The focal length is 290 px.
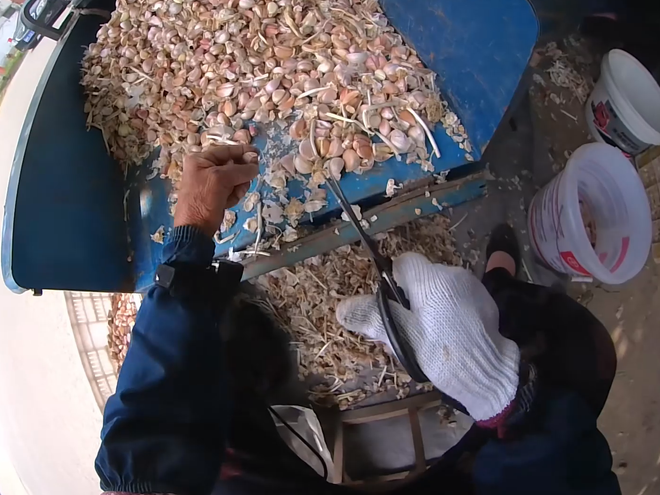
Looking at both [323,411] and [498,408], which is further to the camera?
[323,411]

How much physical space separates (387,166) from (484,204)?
1.462 feet

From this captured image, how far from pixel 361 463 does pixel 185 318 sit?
0.730 metres

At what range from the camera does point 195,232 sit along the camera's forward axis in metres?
0.270

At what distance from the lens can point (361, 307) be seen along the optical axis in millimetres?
184

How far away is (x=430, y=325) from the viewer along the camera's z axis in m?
0.175

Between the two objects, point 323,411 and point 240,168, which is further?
point 323,411

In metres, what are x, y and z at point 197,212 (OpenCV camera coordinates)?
(-0.134, -0.037, 0.272)

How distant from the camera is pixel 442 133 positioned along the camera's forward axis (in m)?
0.354

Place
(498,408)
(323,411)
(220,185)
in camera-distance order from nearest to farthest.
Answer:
(498,408), (220,185), (323,411)

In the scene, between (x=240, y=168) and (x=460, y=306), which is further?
(x=240, y=168)

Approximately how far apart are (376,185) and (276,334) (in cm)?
52.9

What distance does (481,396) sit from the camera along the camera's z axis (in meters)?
0.155

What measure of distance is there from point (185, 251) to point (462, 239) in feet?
2.111

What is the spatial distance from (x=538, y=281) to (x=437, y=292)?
2.165 feet

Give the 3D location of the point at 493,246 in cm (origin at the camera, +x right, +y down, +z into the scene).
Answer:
(41.2, -0.8, 64.6)

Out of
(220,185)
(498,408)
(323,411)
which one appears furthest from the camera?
(323,411)

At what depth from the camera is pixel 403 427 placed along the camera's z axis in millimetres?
667

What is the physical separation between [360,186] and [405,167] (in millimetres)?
66

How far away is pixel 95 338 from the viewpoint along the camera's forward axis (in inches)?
25.21

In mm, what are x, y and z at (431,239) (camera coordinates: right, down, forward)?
(255, -23, 701)

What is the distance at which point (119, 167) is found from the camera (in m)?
0.491

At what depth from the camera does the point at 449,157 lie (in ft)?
1.145
